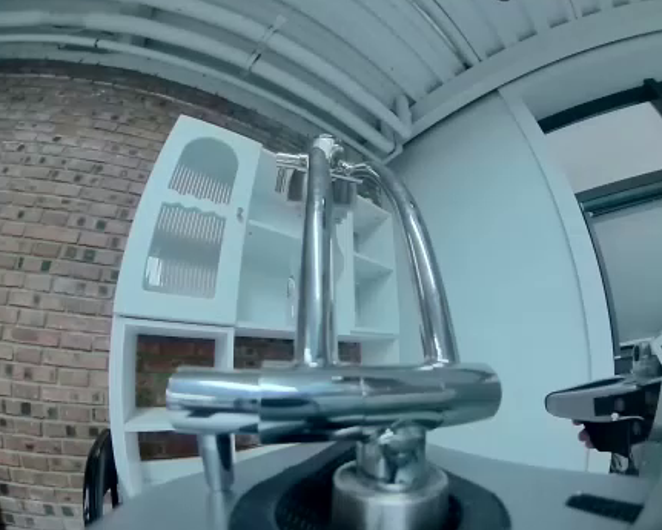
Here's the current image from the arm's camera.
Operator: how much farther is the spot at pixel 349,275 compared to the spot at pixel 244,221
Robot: 19.7 centimeters.
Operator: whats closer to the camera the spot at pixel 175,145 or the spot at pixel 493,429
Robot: The spot at pixel 175,145.
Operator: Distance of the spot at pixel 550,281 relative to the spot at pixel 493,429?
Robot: 71.4 centimeters.
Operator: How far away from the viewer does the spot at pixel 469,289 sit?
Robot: 104.6 centimeters.
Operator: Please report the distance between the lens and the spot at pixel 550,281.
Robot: 74.5 centimeters.
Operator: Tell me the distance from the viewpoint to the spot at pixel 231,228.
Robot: 64.8 centimeters.
